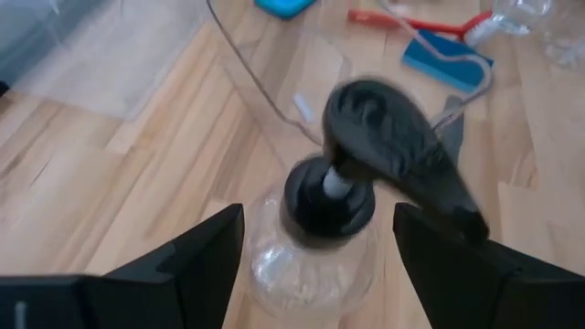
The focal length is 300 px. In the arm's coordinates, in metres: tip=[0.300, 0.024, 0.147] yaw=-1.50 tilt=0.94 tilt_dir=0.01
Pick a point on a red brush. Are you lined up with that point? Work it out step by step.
Red brush: pixel (372, 18)
Spot straight below the gripper: (322, 219)
Gap right in the image: about 0.108 m
Gap up in the image: about 0.359 m
Image right, in the arm's axes = (cos(yaw), sin(yaw)) = (cos(-1.50), sin(-1.50)) = (0.071, -0.997)
Image up, in the arm's axes = (-sin(yaw), cos(yaw)) = (0.997, 0.071)
Move = gap right * image right + gap up * image up = 0.108 * (0.071, -0.997) + 0.359 * (0.997, 0.071) = (0.366, -0.082) m
Target = tip + move = (0.300, 0.024) + (0.366, -0.082) = (0.666, -0.058) m
Distance to move = sqrt(0.366^2 + (-0.082)^2) = 0.375 m
Lined up (within 0.02 m)? 0.375 >= 0.02, so no
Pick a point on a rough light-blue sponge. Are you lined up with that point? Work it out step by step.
Rough light-blue sponge: pixel (458, 73)
Spot straight below the gripper: (322, 219)
Gap right in the image: about 0.206 m
Gap up in the image: about 0.260 m
Image right, in the arm's axes = (cos(yaw), sin(yaw)) = (cos(-1.50), sin(-1.50)) = (0.071, -0.997)
Image up, in the arm's axes = (-sin(yaw), cos(yaw)) = (0.997, 0.071)
Move = gap right * image right + gap up * image up = 0.206 * (0.071, -0.997) + 0.260 * (0.997, 0.071) = (0.274, -0.187) m
Target = tip + move = (0.300, 0.024) + (0.274, -0.187) = (0.574, -0.163) m
Distance to move = sqrt(0.274^2 + (-0.187)^2) = 0.332 m
Lined up (within 0.02 m)? 0.332 >= 0.02, so no
